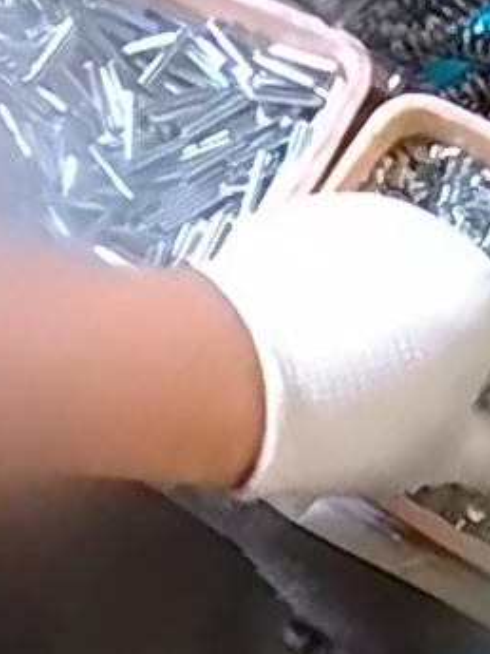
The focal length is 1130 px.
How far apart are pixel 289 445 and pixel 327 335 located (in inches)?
1.18

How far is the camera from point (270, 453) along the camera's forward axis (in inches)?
11.59

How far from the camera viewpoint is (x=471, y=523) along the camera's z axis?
37.0 cm

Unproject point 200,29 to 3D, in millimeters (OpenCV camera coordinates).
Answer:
(-18, -117, 435)

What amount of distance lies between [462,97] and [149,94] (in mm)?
121

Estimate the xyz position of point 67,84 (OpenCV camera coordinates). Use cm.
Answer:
(-6.9, -9.4, 43.3)

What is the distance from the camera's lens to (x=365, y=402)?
11.58 inches

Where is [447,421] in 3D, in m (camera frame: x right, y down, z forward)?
(0.056, 0.025, 0.314)

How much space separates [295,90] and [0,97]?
0.370 ft

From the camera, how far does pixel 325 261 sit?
1.058 feet

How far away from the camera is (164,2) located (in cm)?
43.8

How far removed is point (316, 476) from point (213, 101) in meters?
0.179

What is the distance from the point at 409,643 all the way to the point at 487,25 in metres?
0.640

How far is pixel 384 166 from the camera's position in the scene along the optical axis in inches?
16.01

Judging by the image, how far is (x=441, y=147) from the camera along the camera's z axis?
406mm

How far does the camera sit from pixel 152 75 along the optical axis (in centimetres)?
43.3

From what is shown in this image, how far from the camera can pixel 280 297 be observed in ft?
1.015
